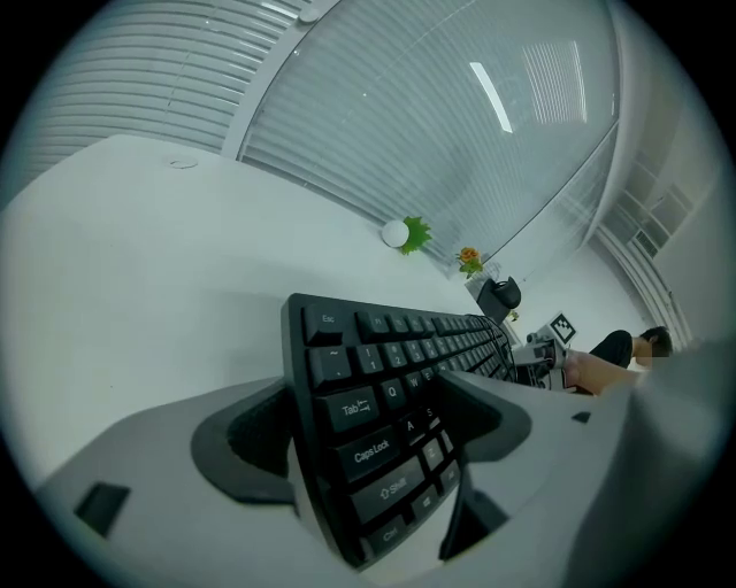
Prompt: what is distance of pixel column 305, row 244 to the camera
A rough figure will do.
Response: Pixel column 305, row 244 sits about 22cm away.

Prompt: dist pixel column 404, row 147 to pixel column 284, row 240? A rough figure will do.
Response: I get 35cm.

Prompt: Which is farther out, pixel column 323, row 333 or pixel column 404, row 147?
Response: Farther: pixel column 404, row 147

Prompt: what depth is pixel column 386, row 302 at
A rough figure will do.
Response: It's 27cm away.

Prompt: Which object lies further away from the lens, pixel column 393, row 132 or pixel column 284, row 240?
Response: My answer is pixel column 393, row 132.

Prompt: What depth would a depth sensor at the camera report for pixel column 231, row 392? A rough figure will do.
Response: About 6cm.

